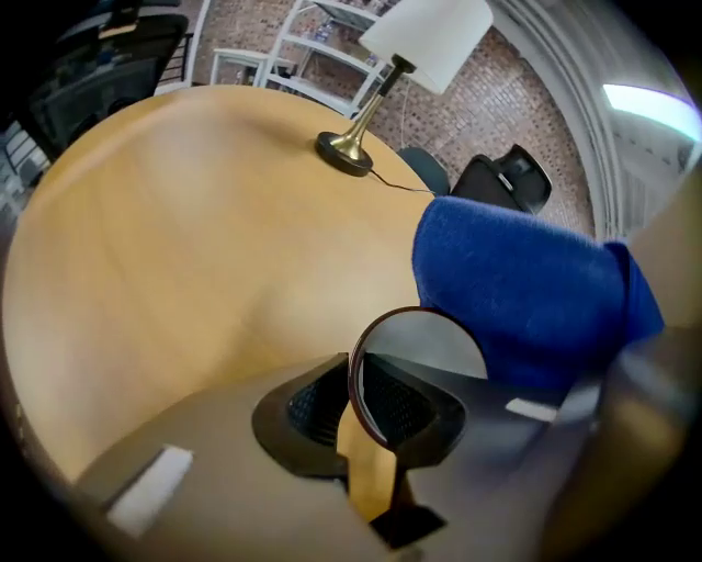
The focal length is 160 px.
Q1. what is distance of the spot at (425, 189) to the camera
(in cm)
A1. 52.5 centimeters

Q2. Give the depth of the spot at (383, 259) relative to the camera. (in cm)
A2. 23.7 centimeters

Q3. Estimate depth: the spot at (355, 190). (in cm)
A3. 28.0 centimeters

